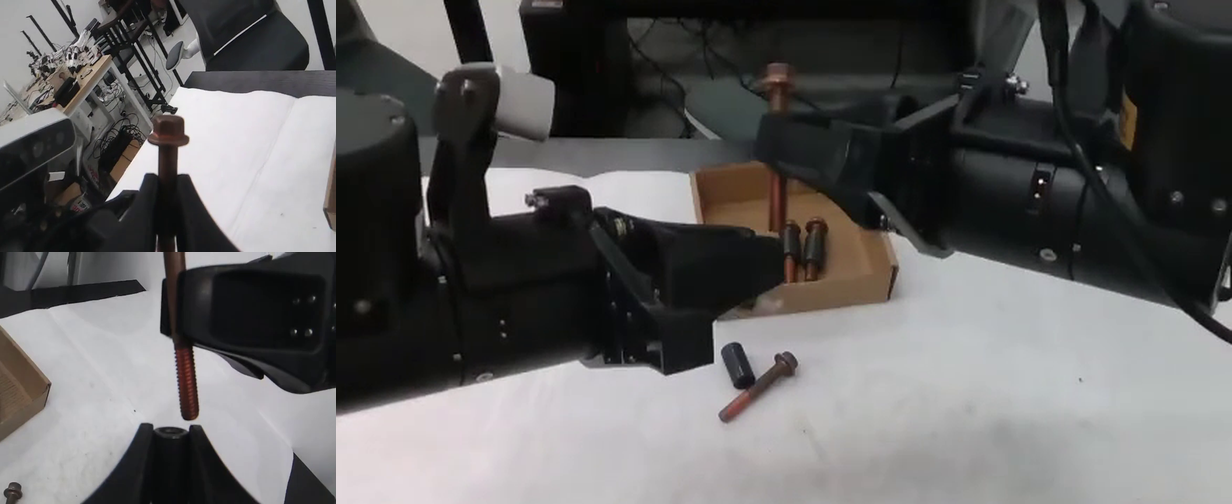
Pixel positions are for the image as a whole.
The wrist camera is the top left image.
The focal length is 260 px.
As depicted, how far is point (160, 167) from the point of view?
0.110 m

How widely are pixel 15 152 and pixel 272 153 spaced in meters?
0.373

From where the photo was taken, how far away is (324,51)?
4.847 feet

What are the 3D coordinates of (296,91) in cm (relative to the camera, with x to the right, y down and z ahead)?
(23.4, -4.4, 49.3)

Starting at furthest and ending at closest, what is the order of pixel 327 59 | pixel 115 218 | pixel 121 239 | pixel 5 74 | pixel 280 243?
pixel 5 74
pixel 327 59
pixel 280 243
pixel 115 218
pixel 121 239

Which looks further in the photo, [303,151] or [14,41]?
[14,41]

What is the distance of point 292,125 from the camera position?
0.442 m

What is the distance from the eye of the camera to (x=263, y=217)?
36.7 centimetres

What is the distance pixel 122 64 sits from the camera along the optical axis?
7.728 feet

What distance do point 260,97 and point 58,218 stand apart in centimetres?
44.6

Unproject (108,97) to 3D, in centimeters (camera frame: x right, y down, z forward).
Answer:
(-59.1, -15.8, 242.6)

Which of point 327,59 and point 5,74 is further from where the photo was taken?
point 5,74

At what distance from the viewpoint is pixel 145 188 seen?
0.104m

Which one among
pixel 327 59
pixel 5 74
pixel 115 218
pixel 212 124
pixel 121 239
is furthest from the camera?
pixel 5 74

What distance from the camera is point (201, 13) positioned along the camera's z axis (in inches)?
47.44

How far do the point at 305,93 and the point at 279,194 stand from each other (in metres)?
0.203

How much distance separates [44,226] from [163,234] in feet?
0.324

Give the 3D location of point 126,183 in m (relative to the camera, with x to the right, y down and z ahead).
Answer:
(-0.106, 0.159, 0.598)

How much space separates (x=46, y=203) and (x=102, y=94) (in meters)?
2.395

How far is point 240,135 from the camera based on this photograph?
49.1cm

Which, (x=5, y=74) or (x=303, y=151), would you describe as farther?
(x=5, y=74)

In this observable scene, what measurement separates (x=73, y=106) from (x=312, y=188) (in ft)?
4.212

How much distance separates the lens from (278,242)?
0.334 m
